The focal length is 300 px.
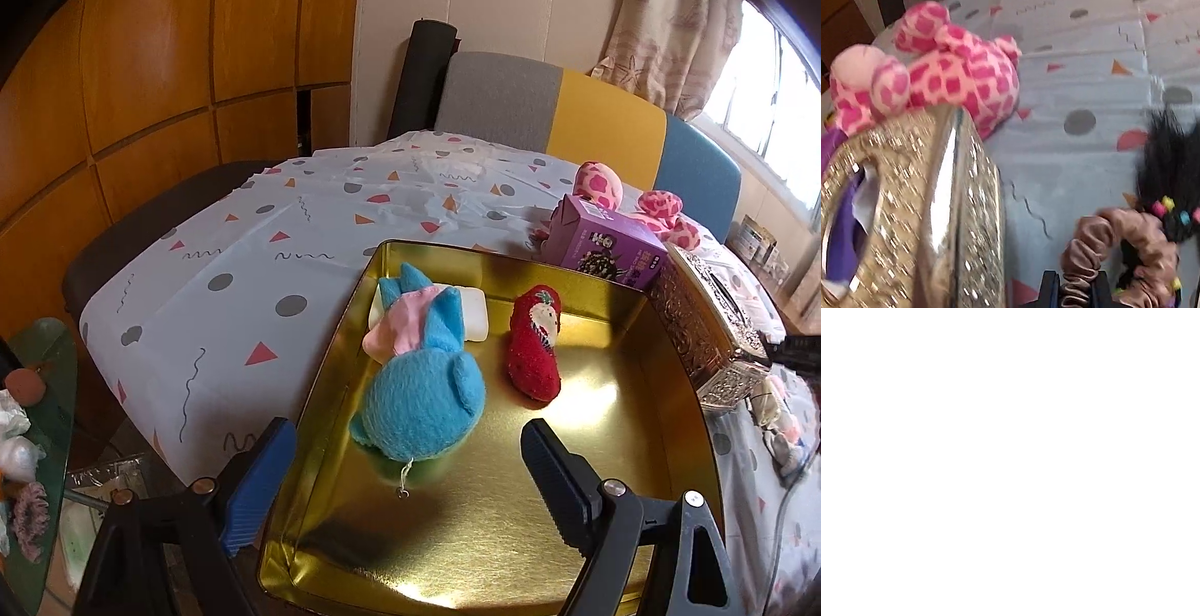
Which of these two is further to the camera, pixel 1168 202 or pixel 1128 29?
pixel 1128 29

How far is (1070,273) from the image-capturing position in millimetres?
109

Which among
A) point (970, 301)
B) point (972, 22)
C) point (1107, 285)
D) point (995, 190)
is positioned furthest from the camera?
point (972, 22)

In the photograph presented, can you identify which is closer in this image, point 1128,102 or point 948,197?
point 948,197

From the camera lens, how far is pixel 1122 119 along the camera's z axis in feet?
0.849

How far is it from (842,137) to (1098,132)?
227 millimetres

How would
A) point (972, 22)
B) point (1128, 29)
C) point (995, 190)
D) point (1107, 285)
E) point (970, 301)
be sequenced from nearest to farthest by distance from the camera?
point (1107, 285) → point (970, 301) → point (995, 190) → point (1128, 29) → point (972, 22)

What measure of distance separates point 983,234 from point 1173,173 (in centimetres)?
13.3

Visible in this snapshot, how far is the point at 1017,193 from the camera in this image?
0.800 ft

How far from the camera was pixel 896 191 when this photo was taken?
0.466 feet

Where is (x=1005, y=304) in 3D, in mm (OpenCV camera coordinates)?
(-6, 94, 170)

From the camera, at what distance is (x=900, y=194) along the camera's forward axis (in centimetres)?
14.0

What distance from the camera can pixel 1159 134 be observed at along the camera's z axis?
213mm

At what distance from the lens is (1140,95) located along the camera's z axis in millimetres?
272

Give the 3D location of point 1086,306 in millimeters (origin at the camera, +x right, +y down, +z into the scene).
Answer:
(26, 56, 96)

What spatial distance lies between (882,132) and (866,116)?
0.427ft

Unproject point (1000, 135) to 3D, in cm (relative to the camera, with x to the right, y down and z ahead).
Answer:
(-1.0, -1.9, 29.5)

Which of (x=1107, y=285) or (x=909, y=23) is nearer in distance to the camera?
(x=1107, y=285)

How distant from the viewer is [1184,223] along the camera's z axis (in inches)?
6.30

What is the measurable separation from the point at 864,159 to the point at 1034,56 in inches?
11.13

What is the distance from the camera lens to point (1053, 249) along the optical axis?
203 mm

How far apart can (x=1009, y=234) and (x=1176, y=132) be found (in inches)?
6.01

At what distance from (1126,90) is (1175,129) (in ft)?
0.294
